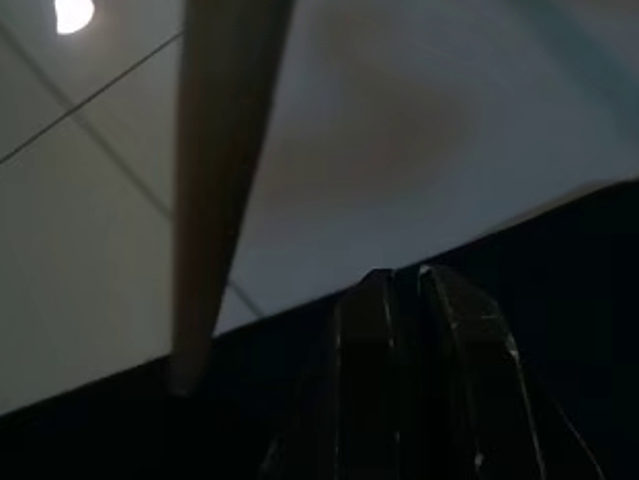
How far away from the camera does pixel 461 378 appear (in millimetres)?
80

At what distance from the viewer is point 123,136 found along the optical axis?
0.767 metres

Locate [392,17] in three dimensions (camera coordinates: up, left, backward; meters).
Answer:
(0.228, -0.074, -0.825)

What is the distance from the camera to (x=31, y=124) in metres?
0.779

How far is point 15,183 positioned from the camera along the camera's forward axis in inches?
29.68

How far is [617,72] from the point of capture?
0.801 metres

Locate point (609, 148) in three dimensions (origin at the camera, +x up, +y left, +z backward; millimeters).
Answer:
(88, -278, -772)

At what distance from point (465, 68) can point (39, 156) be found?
0.418 m

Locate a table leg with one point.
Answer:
[238,17]

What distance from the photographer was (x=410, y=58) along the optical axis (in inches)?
31.80

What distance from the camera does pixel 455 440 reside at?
76mm

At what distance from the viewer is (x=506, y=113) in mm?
787
